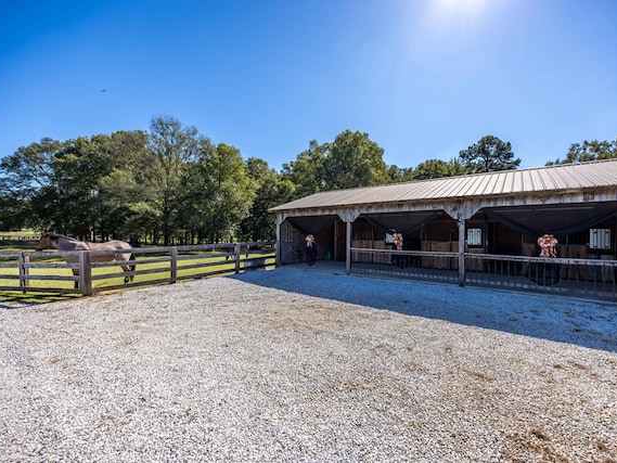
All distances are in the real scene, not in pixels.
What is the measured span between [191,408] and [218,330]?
6.94 feet

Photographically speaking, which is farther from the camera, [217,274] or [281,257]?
[281,257]

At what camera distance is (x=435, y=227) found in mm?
10866

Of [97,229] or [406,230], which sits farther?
[97,229]

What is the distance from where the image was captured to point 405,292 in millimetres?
7285

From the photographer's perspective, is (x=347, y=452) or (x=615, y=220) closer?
(x=347, y=452)

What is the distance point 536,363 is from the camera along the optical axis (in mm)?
3294

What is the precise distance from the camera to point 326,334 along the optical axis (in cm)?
436

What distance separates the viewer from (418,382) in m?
2.92

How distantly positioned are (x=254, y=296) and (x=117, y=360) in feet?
11.5

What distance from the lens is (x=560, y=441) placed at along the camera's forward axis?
2010 mm

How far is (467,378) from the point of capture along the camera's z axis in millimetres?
2964

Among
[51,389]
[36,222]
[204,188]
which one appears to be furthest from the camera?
[36,222]

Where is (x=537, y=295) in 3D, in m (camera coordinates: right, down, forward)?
(5.49, 1.53, 6.66)

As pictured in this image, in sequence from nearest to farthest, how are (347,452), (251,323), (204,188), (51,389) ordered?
(347,452)
(51,389)
(251,323)
(204,188)

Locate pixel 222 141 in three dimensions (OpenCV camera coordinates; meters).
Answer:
(-7.69, -8.17, 26.41)

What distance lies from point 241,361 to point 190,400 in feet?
2.83

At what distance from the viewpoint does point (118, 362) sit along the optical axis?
3508mm

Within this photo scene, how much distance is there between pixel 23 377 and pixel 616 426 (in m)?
5.51

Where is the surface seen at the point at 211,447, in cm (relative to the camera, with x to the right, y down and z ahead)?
(-67, 150, 203)

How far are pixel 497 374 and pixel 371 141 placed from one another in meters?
29.6

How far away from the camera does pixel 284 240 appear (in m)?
12.4

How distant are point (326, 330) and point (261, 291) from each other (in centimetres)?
332
